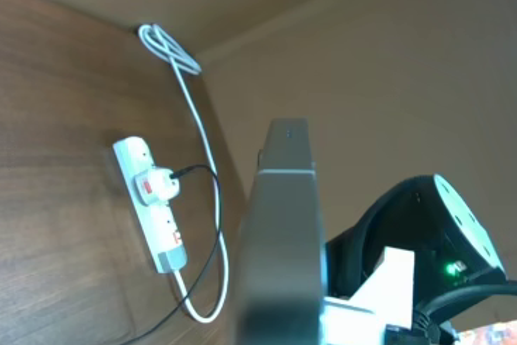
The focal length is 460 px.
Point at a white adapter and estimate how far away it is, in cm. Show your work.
Pixel: (152, 189)
Edge pixels: (136, 136), (180, 267)
Apparent size = sqrt((180 - 136)^2 + (267 - 136)^2) = 138 px
Physical size ≈ 20.2 cm
Depth = focal length * physical size / apparent size = 460 * 20.2 / 138 = 67.3 cm
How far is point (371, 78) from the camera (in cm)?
92.5
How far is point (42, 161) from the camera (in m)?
0.521
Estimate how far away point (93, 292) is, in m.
0.531
